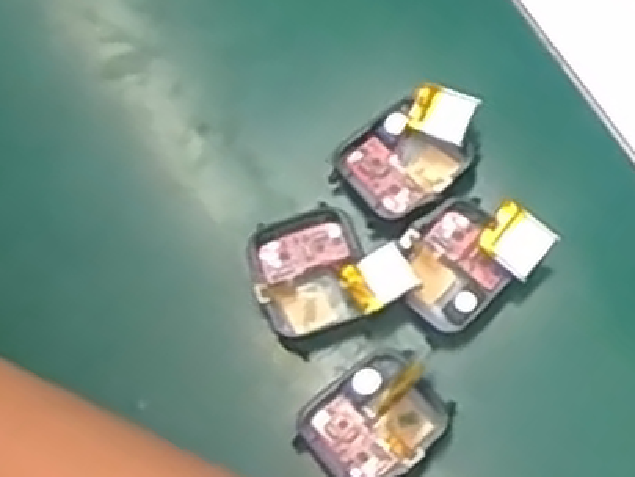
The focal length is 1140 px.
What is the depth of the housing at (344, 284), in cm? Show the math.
Endpoints: (257, 303), (399, 244)
Actual size: about 5.3 cm
Size in the image = sqrt((399 - 257)^2 + (303 - 244)^2) = 154 px
Distance from the camera = focal length * actual size / size in the image = 1140 * 5.3 / 154 = 39.2 cm
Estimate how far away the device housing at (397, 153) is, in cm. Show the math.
Endpoints: (356, 198), (481, 100)
Actual size: about 5.6 cm
Size in the image = sqrt((481 - 356)^2 + (198 - 100)^2) = 159 px
Distance from the camera = focal length * actual size / size in the image = 1140 * 5.6 / 159 = 40.2 cm
